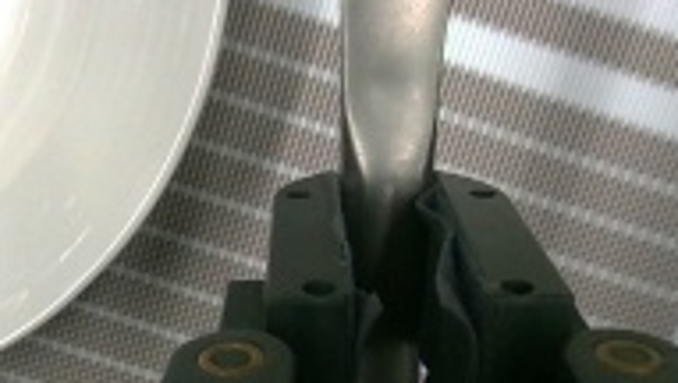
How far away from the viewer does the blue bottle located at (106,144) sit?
I can't find the blue bottle in this picture.
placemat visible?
yep
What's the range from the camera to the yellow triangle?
I can't spot any yellow triangle.
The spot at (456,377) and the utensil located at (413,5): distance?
Between the spot at (456,377) and the utensil located at (413,5), the distance is 41 millimeters.
